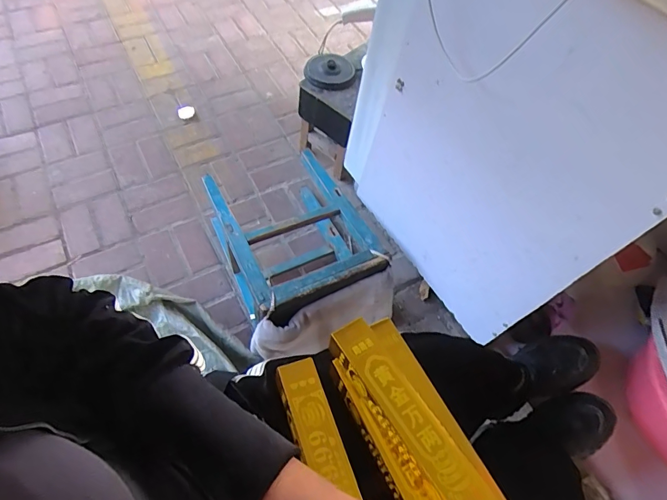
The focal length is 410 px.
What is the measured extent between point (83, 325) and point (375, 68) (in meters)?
0.88

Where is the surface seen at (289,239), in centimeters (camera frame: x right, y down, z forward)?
(-14.2, -3.4, 129.6)

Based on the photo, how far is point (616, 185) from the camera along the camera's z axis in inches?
23.56

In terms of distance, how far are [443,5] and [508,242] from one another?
1.442 ft

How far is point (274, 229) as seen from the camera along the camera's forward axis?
104.1 centimetres

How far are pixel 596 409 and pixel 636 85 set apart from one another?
61.4cm

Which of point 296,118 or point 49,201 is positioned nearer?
point 49,201

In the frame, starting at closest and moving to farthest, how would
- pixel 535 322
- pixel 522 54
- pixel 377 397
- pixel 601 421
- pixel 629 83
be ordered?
pixel 377 397, pixel 629 83, pixel 522 54, pixel 601 421, pixel 535 322

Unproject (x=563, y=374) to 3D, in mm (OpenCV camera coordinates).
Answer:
(453, 249, 870)

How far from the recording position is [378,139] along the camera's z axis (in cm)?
103.4

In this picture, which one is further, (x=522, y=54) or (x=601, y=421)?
(x=601, y=421)

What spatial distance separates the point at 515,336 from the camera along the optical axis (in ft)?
3.47

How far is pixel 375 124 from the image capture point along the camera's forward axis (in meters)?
1.01

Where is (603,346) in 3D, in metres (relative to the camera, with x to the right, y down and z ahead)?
(0.662, 0.240, 1.090)

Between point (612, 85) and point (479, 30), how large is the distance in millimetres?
268

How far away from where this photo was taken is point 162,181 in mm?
1349

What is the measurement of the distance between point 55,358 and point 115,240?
1.06 meters

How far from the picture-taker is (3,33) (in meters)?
1.48

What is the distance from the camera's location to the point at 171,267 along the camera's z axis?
119.8cm

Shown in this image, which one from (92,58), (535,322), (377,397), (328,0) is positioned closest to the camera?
(377,397)

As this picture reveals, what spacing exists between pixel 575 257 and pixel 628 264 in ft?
2.01

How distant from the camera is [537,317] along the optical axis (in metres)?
1.06

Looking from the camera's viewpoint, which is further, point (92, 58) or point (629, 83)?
point (92, 58)
